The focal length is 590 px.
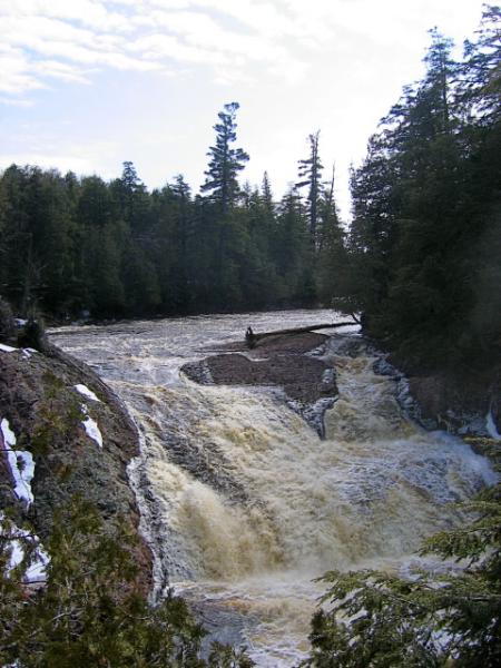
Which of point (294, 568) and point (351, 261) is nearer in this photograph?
point (294, 568)

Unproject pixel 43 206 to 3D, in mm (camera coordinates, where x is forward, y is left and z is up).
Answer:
(30578, 10790, 6660)

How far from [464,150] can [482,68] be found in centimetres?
404

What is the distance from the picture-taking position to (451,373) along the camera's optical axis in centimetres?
1492

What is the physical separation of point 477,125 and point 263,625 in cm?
1461

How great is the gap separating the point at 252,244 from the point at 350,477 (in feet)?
115

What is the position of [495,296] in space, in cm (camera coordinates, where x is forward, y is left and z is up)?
(1419, -595, 90)

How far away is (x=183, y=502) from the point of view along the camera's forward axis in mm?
9531

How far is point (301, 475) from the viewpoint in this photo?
11.0m

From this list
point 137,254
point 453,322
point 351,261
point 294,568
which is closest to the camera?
point 294,568

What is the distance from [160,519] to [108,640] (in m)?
6.68

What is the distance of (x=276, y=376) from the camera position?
49.3ft

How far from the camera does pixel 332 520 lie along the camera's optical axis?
9.84 metres

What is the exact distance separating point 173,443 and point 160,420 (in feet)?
2.60

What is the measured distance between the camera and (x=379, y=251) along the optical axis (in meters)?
20.4

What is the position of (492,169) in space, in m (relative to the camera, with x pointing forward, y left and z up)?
(15.35, -6.35, 4.31)

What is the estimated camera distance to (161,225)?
4138cm

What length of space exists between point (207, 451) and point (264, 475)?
3.88 ft

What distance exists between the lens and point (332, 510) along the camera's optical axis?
1005 centimetres

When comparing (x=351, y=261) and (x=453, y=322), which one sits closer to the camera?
(x=453, y=322)

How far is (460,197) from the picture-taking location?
1556cm

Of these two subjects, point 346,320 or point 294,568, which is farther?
point 346,320

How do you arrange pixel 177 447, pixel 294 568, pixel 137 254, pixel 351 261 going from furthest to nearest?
pixel 137 254
pixel 351 261
pixel 177 447
pixel 294 568
